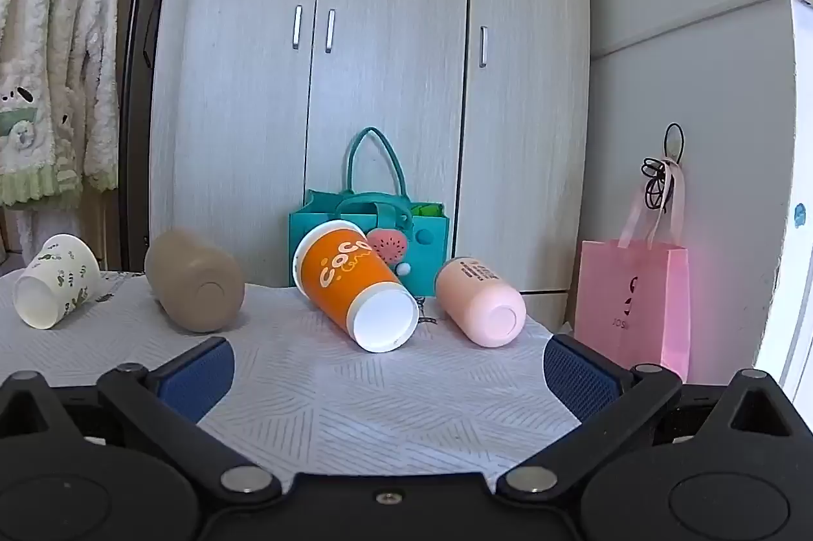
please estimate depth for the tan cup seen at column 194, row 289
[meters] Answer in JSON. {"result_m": 0.375}
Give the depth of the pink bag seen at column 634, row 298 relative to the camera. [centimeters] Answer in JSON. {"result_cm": 85.0}
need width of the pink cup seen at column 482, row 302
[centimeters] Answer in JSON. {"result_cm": 5.8}
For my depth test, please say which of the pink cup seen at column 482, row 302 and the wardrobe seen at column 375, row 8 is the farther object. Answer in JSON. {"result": "wardrobe"}
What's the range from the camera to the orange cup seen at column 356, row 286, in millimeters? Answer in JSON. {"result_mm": 397}
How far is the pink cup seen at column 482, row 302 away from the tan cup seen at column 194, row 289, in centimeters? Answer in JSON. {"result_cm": 24.4}
